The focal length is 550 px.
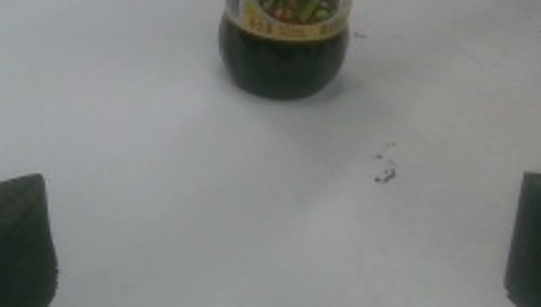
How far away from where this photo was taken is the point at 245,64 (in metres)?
0.27

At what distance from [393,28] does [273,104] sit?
123 millimetres

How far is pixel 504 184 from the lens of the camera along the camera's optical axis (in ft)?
0.81

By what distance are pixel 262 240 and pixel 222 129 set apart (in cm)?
7.0

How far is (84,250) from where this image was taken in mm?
193

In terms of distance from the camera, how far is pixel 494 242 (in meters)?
0.22

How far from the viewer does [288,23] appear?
25.0 centimetres

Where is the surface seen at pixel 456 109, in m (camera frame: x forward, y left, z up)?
(0.288, -0.094, 0.022)

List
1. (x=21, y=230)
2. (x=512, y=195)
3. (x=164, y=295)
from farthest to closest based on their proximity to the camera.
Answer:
(x=512, y=195), (x=164, y=295), (x=21, y=230)

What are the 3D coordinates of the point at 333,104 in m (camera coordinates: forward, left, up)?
(0.282, -0.031, 0.025)

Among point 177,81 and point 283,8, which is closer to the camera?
point 283,8

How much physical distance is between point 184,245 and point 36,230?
118 millimetres

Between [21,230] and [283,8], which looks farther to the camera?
[283,8]

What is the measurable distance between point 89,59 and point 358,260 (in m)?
0.19

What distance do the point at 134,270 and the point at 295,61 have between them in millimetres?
127

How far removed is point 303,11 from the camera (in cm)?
24.6

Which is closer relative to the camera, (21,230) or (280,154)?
(21,230)

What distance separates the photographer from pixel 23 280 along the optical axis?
0.08 metres

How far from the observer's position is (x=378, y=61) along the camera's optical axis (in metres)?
0.32

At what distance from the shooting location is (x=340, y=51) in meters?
0.28

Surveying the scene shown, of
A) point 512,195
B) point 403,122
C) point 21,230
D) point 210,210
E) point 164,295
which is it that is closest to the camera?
point 21,230

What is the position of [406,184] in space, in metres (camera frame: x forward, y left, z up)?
(0.239, -0.057, -0.014)

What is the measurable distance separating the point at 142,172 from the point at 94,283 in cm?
5.9
